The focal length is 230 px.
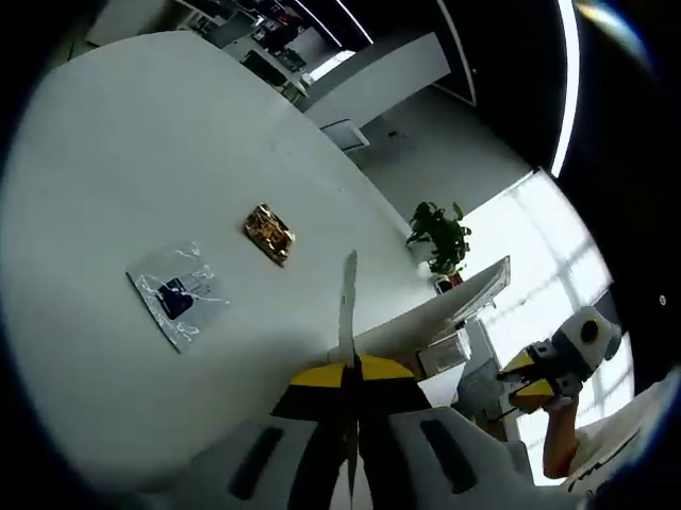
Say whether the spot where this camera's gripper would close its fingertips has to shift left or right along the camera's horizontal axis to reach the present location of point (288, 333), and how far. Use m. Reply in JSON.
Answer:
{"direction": "left", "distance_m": 0.047}

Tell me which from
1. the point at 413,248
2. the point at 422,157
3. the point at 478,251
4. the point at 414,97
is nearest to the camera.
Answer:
the point at 413,248

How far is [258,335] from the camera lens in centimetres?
15.6

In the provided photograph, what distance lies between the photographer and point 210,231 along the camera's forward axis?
6.61 inches

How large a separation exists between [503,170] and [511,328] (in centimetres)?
185.6

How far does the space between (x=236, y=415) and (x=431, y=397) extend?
386mm

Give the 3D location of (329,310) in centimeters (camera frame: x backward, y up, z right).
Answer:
(-25.6, -6.5, -1.9)

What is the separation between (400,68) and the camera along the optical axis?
1.976 m

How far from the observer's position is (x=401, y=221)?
58.07 inches

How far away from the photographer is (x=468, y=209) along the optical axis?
2296mm

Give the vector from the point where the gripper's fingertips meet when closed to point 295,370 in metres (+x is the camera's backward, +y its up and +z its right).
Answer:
(-0.040, -0.044, -0.039)

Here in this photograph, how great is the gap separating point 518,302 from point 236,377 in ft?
8.414

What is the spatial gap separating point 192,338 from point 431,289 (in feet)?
3.567

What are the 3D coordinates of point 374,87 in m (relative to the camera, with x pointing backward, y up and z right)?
(-2.168, 2.029, 0.340)

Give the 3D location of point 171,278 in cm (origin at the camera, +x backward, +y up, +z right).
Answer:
(-11.7, -1.6, -11.6)

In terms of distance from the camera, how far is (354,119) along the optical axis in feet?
8.305

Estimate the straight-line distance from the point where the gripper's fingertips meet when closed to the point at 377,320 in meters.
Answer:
0.235

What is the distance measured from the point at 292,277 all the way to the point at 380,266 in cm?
31.9

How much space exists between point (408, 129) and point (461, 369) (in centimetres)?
318.1

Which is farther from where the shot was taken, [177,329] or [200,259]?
[200,259]

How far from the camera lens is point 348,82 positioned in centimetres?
202.8

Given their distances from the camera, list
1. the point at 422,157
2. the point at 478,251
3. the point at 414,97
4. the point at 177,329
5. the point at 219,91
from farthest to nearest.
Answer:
the point at 414,97, the point at 422,157, the point at 478,251, the point at 219,91, the point at 177,329

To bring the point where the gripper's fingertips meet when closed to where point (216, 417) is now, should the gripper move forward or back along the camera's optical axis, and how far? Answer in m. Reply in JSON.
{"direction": "back", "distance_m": 0.034}

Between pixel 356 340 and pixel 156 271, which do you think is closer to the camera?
pixel 156 271

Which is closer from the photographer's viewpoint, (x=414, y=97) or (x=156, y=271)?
(x=156, y=271)

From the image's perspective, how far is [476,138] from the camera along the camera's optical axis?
2359 millimetres

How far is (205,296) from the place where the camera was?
135 millimetres
